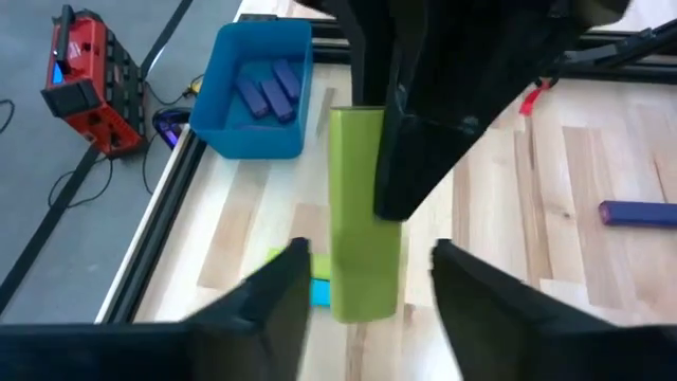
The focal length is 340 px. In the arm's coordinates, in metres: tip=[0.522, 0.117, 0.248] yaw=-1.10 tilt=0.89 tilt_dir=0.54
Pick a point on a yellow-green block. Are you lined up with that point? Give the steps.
Yellow-green block: at (365, 236)
Spot straight below the gripper: (373, 263)
Error right in the image ~ -0.002 m
Error up in the image ~ 0.007 m
Image right, in the arm's axes = (cos(yaw), sin(yaw)) = (cos(-1.10), sin(-1.10)) = (0.454, -0.891)
Image up, in the arm's axes = (-sin(yaw), cos(yaw)) = (0.891, 0.454)
Move = error right * image right + error up * image up = -0.002 * (0.454, -0.891) + 0.007 * (0.891, 0.454) = (0.005, 0.005) m
New position = tip + move = (0.522, 0.117) + (0.005, 0.005) = (0.527, 0.122) m
Distance to move = sqrt(0.005**2 + 0.005**2) = 0.007 m
Lined up (within 0.02 m)? 0.007 < 0.02, so yes
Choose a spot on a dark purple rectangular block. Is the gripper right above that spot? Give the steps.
Dark purple rectangular block: at (273, 94)
Spot straight below the gripper: (373, 263)
Error right in the image ~ -0.122 m
Error up in the image ~ 0.311 m
Image right, in the arm's axes = (cos(yaw), sin(yaw)) = (cos(-1.10), sin(-1.10)) = (0.454, -0.891)
Image up, in the arm's axes = (-sin(yaw), cos(yaw)) = (0.891, 0.454)
Move = error right * image right + error up * image up = -0.122 * (0.454, -0.891) + 0.311 * (0.891, 0.454) = (0.222, 0.250) m
New position = tip + move = (0.522, 0.117) + (0.222, 0.250) = (0.744, 0.367) m
Distance to move = sqrt(0.222**2 + 0.250**2) = 0.334 m
Lined up (within 0.02 m)? 0.334 >= 0.02, so no
